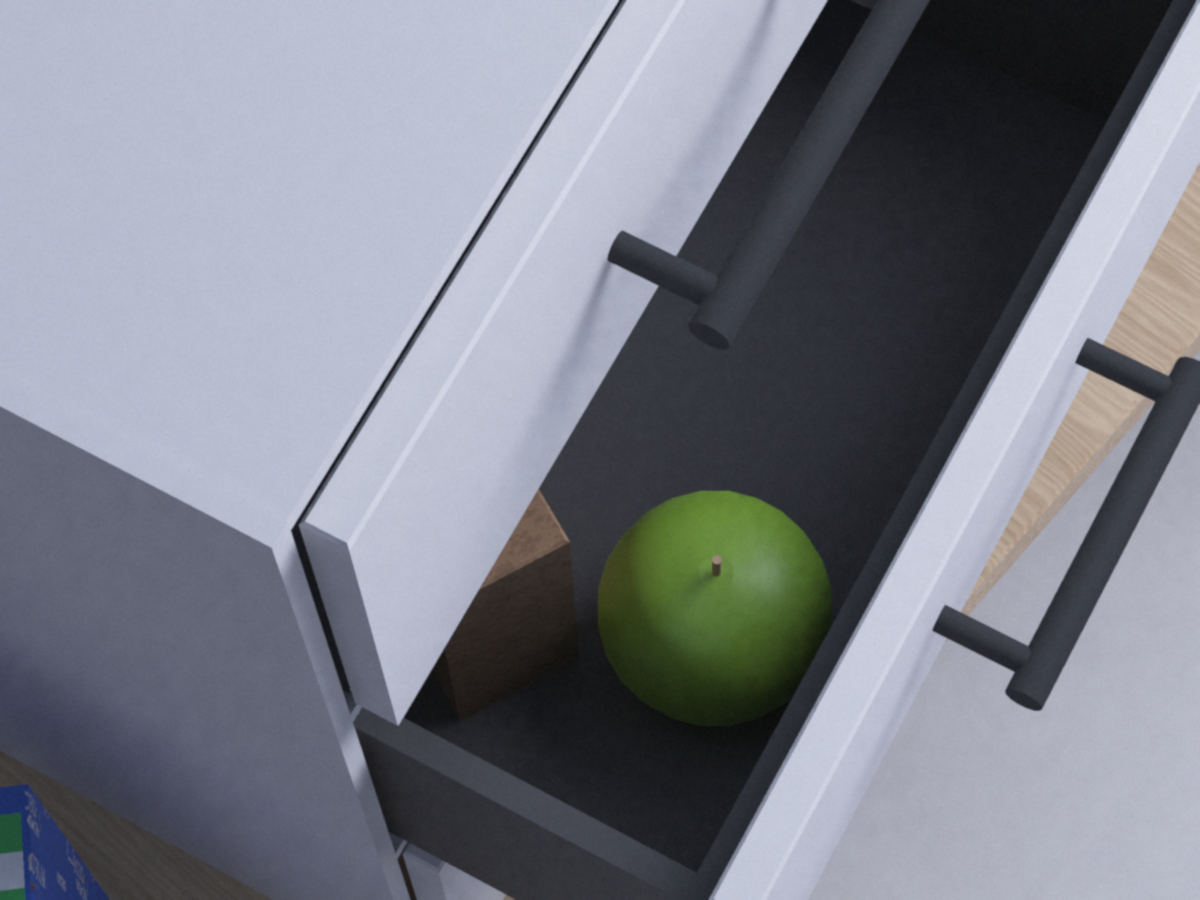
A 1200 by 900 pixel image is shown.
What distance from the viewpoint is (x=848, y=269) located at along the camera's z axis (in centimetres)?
93.6

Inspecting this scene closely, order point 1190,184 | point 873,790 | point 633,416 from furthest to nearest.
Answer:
point 873,790
point 1190,184
point 633,416

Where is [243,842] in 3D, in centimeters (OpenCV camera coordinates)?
(-10.9, 12.0, 94.7)

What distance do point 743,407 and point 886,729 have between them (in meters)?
0.123

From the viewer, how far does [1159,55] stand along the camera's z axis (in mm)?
847

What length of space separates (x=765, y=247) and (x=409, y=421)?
0.117m

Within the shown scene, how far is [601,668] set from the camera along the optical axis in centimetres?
89.1

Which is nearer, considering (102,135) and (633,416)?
(102,135)

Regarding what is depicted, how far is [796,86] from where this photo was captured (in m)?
0.959

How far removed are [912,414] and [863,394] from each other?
0.62 inches

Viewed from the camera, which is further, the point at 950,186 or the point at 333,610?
the point at 950,186

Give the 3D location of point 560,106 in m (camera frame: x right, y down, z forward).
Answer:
(-0.009, -0.074, 0.665)

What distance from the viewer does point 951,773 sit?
1882 millimetres

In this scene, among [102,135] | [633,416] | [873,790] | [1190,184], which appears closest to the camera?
[102,135]

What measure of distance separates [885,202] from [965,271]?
33mm

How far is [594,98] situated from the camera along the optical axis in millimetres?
665

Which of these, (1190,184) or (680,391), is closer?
(680,391)

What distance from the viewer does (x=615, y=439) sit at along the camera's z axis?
36.09 inches

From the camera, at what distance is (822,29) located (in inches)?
38.04

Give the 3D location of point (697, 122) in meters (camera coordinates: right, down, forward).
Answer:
(0.023, -0.079, 0.741)

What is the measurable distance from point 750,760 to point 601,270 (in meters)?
0.210

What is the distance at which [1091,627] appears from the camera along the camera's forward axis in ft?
6.281

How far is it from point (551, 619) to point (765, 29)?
0.592 feet
